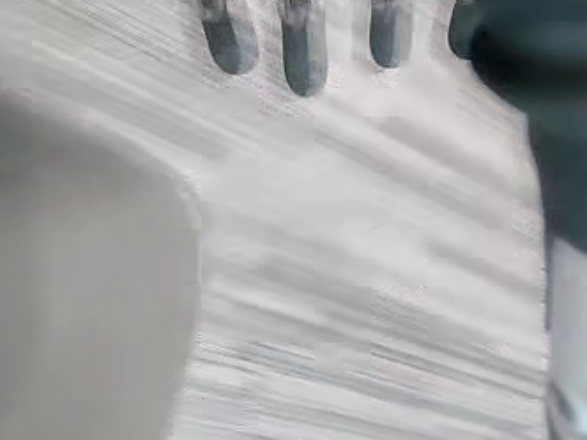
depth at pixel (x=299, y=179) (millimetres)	602
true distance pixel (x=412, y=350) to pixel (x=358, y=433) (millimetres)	119
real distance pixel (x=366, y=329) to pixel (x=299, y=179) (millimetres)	206
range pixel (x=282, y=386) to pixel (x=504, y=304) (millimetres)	355
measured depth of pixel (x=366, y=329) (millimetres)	663
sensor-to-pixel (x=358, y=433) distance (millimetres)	671
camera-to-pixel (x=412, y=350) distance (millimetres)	698
